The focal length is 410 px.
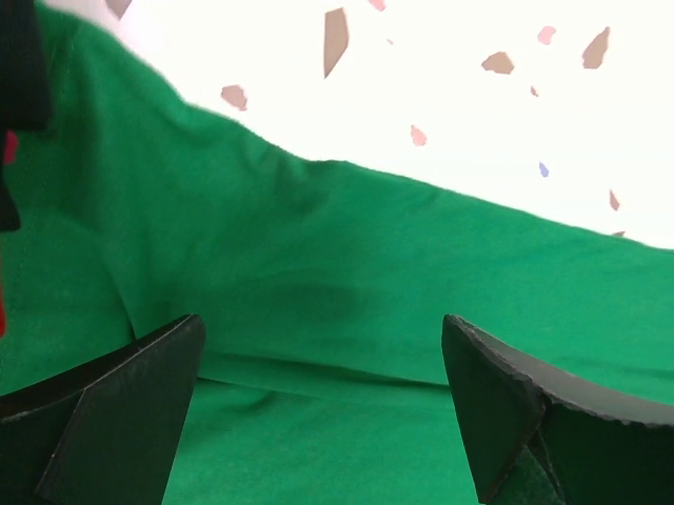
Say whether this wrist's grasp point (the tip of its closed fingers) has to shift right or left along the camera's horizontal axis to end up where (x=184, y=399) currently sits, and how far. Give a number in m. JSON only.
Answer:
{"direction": "left", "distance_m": 0.042}

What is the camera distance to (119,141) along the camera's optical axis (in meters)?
0.14

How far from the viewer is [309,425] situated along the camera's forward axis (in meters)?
0.19

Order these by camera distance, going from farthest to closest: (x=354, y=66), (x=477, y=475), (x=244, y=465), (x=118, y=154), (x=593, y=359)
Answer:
(x=593, y=359) → (x=244, y=465) → (x=354, y=66) → (x=118, y=154) → (x=477, y=475)

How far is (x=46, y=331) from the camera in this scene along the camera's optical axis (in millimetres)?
150

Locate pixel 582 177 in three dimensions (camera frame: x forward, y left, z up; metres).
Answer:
(0.215, -0.127, 0.042)

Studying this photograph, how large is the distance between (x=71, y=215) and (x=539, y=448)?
0.519 feet

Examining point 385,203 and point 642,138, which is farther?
point 642,138

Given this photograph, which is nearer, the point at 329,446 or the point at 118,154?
the point at 118,154

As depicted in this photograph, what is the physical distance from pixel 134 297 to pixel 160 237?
0.03m

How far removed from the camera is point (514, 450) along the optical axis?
88mm

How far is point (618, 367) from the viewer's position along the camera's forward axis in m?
0.26

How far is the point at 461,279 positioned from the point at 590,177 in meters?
0.09

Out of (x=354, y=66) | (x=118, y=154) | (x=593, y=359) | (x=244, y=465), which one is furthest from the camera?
(x=593, y=359)

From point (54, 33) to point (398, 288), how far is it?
0.16m

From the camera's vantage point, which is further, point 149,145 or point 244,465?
point 244,465

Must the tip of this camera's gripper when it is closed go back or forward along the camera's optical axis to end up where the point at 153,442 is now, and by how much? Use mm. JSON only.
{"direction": "back", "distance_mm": 42}

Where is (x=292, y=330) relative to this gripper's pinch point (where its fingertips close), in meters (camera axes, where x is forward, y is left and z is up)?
(0.033, 0.015, -0.009)

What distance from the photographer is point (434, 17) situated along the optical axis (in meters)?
0.17

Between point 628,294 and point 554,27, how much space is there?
0.16 metres

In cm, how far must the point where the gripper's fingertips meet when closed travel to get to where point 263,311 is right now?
3.7

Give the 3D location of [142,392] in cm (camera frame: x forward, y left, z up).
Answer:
(10.1, 5.0, -3.4)

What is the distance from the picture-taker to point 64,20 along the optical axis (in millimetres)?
132

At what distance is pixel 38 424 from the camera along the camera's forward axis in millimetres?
66

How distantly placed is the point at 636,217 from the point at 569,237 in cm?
5.1

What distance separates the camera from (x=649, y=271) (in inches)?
9.69

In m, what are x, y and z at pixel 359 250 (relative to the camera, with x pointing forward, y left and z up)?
(0.183, -0.007, 0.002)
